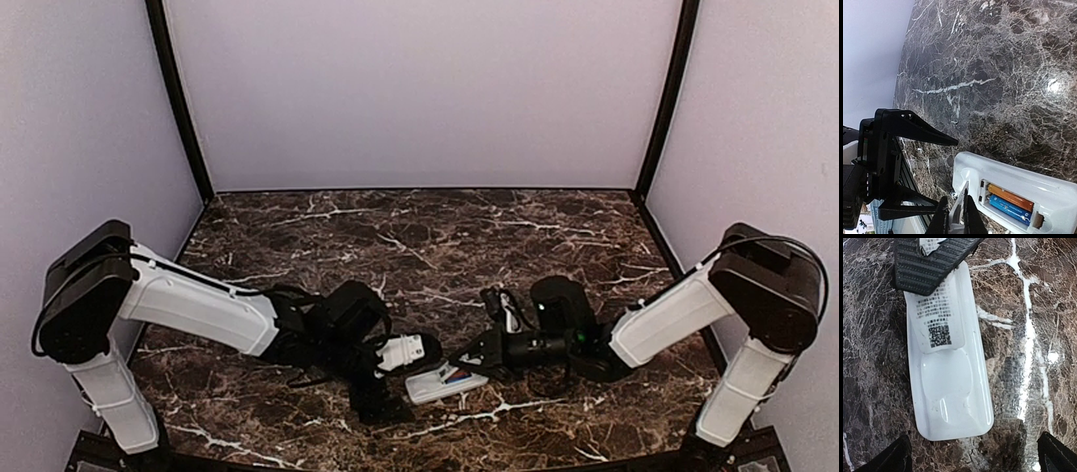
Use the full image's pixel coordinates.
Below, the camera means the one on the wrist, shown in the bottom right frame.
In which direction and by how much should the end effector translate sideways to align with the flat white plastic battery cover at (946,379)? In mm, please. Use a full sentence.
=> To be in line with the flat white plastic battery cover at (946,379), the fingertips should slide 17 mm to the left.
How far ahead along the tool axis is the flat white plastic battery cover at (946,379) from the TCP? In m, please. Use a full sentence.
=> The gripper's remaining advance to be level with the flat white plastic battery cover at (946,379) is 0.018 m.
